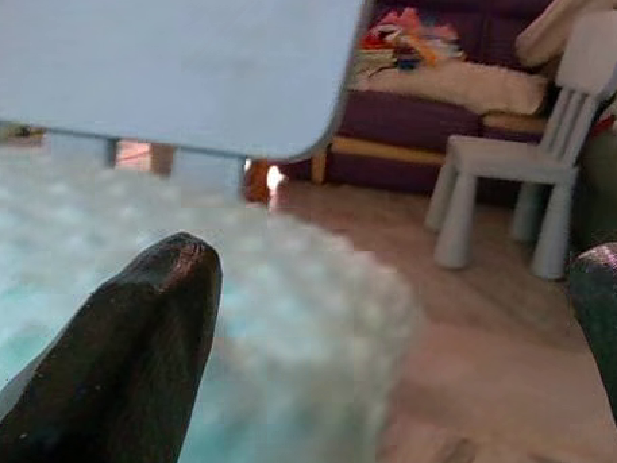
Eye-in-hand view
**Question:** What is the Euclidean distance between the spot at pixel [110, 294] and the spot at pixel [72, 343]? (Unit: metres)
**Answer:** I'd say 0.010 metres.

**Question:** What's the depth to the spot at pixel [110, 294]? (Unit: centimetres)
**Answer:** The camera is 7.6 centimetres from the spot at pixel [110, 294].

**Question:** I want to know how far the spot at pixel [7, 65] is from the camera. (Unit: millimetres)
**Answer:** I'd say 371 millimetres.

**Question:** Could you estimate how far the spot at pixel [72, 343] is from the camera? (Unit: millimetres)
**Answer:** Its depth is about 68 millimetres.

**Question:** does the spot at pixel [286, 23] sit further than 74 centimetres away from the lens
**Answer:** nope

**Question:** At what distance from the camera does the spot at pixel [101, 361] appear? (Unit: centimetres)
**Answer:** 6.4 centimetres or so.

